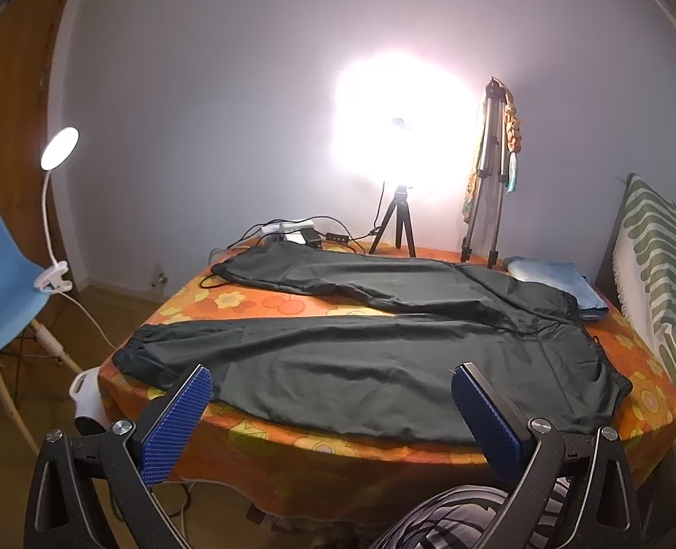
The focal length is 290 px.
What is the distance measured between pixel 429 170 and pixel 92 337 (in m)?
1.352

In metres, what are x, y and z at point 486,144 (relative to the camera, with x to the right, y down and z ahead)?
(0.334, -0.294, 0.530)

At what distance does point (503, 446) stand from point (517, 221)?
2.601ft

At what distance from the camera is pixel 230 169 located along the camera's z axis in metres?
0.772

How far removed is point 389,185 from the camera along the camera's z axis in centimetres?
65.5

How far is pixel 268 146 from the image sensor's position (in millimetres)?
722

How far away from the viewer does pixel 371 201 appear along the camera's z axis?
744mm

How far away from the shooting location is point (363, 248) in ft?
2.471

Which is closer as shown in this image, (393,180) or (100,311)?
(393,180)

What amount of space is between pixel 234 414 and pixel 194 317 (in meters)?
0.248

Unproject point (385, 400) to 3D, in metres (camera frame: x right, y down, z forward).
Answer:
(0.054, 0.142, 0.297)

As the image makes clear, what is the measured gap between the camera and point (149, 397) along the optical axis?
292mm

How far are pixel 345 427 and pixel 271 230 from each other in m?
0.591

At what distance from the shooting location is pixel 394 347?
1.249 ft

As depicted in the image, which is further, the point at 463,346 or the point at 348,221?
the point at 348,221

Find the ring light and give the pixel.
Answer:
(398, 128)

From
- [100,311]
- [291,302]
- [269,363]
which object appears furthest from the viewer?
[100,311]

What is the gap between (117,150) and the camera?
0.795 m
